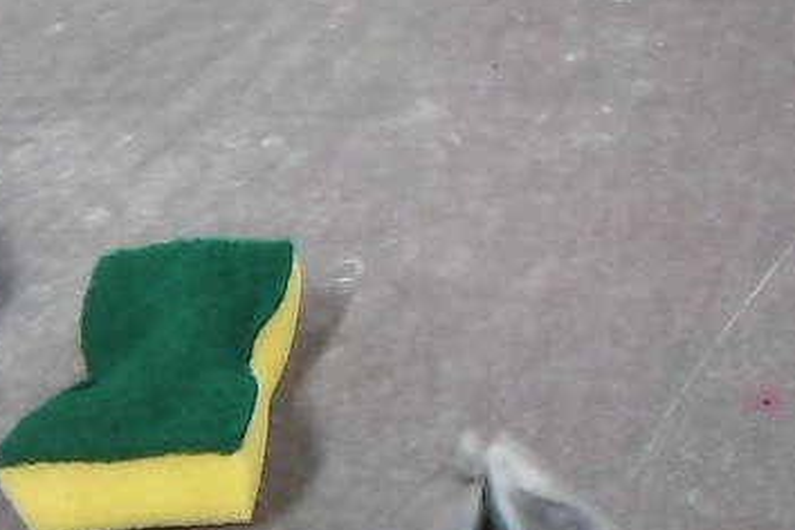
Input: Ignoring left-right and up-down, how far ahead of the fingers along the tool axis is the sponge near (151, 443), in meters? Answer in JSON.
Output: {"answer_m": 0.12}
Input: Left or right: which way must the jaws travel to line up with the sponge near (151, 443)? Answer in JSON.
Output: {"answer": "left"}
